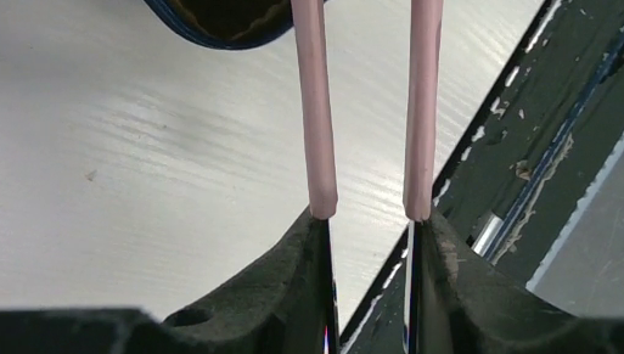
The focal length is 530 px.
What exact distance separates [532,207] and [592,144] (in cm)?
5.5

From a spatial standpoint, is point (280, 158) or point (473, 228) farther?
point (473, 228)

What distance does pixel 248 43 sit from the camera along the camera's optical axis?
0.453 feet

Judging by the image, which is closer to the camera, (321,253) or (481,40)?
(321,253)

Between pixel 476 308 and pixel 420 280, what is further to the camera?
pixel 420 280

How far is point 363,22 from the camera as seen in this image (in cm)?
21.3

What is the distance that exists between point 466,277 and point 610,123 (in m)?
0.27

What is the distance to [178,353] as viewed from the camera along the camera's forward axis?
4.3 cm

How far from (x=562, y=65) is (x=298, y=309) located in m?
0.25

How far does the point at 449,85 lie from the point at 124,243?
6.20 inches

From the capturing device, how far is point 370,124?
23.8 centimetres

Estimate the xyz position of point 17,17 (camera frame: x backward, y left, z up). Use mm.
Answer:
(-168, 88, 49)

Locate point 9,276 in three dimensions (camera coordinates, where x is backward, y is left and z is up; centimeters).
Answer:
(-20.6, 10.8, -3.5)

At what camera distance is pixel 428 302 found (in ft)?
0.30

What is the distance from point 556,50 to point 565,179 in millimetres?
88

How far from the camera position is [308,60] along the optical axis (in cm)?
10.6

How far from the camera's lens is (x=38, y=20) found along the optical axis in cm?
17.0

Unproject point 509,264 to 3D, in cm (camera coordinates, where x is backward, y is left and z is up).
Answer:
(-32.4, -12.5, -5.6)

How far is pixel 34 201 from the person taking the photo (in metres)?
0.20

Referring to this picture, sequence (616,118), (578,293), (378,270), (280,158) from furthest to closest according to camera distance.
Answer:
(578,293), (616,118), (378,270), (280,158)

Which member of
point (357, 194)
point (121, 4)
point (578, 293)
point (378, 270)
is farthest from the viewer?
point (578, 293)

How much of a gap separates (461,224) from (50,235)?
199 mm

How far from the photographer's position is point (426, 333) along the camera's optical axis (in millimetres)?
100
